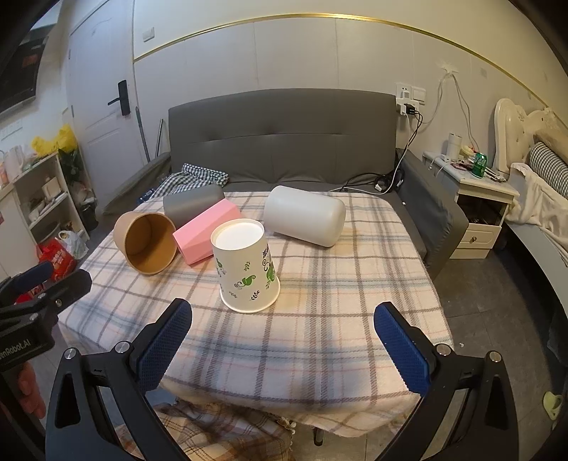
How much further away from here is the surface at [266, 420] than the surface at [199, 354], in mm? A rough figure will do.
59 mm.

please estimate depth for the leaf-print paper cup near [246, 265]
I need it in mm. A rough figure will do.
196 mm.

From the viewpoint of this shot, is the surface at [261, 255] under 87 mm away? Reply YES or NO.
NO.

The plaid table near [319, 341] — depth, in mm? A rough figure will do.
195 mm.

